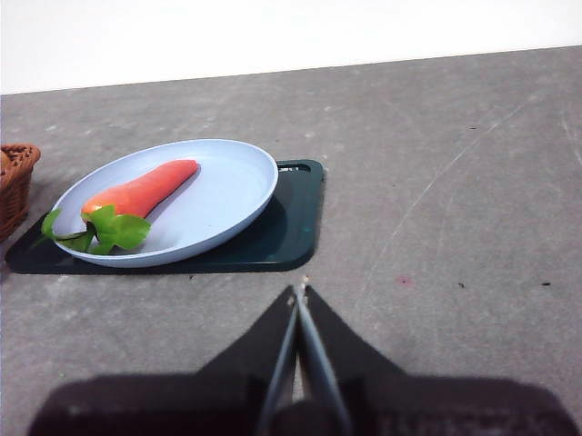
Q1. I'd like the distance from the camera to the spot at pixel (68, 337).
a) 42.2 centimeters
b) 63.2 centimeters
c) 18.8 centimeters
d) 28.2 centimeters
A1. d

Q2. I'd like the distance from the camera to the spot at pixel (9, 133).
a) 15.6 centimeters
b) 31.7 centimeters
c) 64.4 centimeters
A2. c

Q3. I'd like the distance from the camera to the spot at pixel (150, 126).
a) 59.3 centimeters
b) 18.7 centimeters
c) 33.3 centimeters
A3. a

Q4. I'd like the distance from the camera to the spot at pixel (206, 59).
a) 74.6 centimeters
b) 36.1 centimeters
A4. a

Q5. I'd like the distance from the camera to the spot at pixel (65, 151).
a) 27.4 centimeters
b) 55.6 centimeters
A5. b

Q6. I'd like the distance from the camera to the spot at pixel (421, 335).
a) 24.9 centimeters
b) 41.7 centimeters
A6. a

